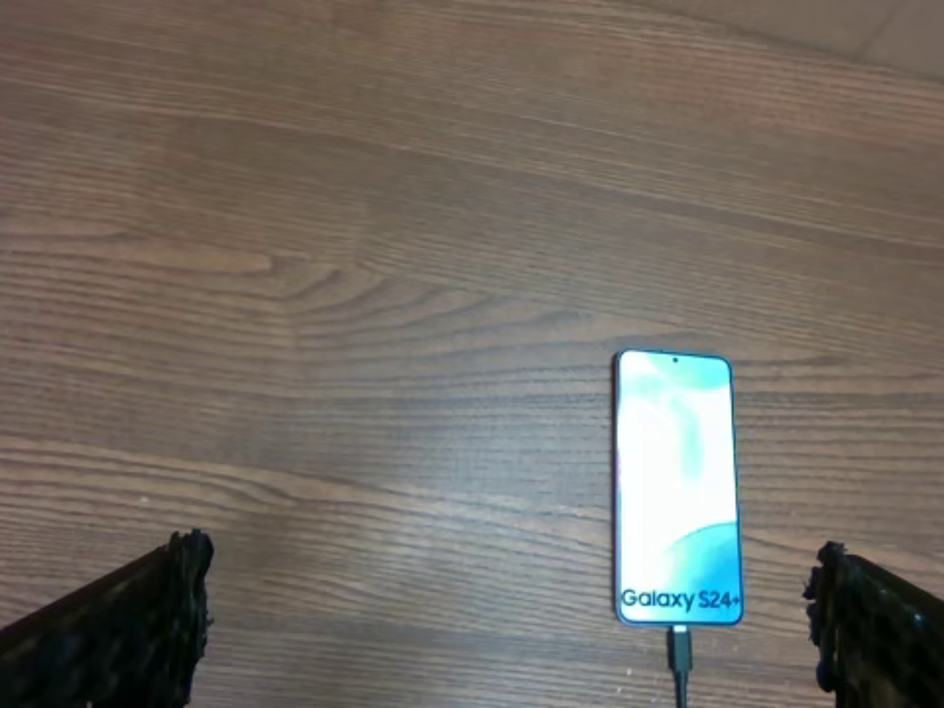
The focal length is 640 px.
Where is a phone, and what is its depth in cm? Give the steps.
Position in the image: (679, 539)
Edges: (678, 353), (678, 624)
Span in the image = 624 − 353 = 271 px
Physical span ≈ 15.6 cm
Depth = focal length × physical span ÷ span in the image = 640 × 15.6 ÷ 271 = 36.8 cm
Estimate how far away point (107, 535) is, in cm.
32.1
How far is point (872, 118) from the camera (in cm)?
49.1
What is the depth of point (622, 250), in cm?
41.9
